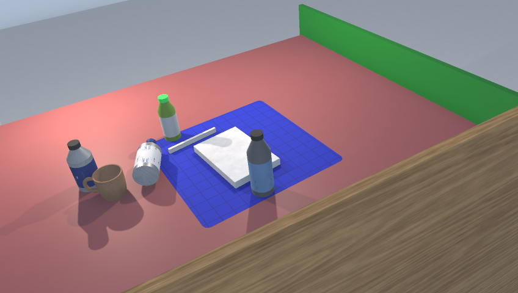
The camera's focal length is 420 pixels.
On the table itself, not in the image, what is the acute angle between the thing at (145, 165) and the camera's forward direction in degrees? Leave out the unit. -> 3
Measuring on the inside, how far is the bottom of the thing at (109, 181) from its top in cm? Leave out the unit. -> 6.7
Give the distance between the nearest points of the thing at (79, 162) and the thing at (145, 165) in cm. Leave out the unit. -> 9.7
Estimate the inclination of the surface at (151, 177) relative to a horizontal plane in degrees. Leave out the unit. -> 90
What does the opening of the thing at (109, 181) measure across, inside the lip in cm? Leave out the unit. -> 6.8
